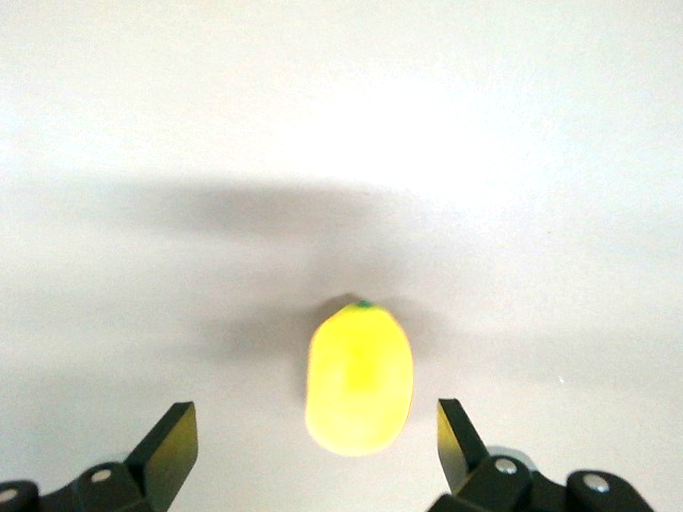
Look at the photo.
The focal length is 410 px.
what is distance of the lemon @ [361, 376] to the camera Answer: ~20.4 centimetres.
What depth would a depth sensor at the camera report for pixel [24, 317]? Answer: ~25.8 centimetres.
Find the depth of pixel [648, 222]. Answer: ~24.1 centimetres.
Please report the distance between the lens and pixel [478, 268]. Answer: ~24.8 centimetres.
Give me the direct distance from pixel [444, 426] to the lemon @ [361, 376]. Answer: ~7.2 centimetres.
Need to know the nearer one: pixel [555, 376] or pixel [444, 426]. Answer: Pixel [444, 426].
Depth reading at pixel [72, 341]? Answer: ~26.0 centimetres.
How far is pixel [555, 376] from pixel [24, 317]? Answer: ~33.8 centimetres.
